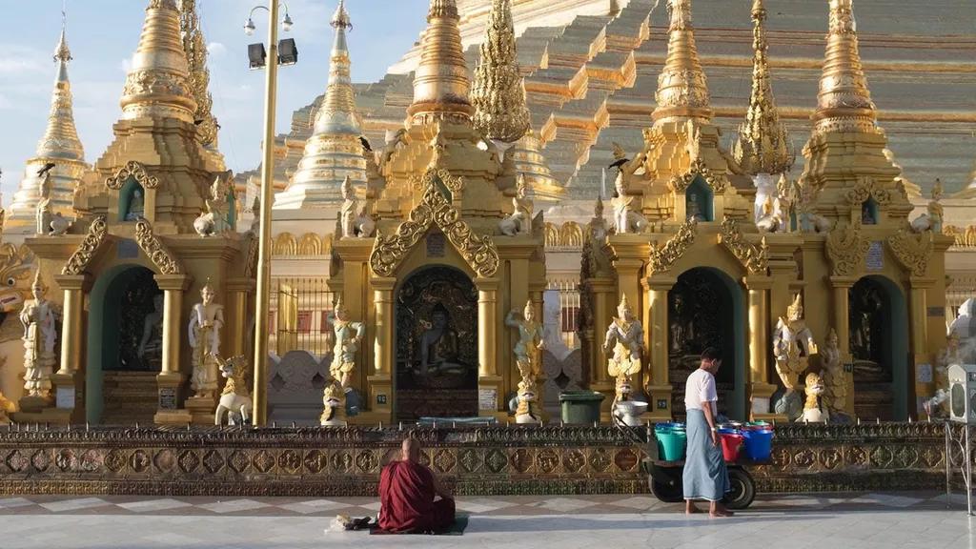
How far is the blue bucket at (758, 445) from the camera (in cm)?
1014.1
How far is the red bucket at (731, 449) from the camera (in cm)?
992.2
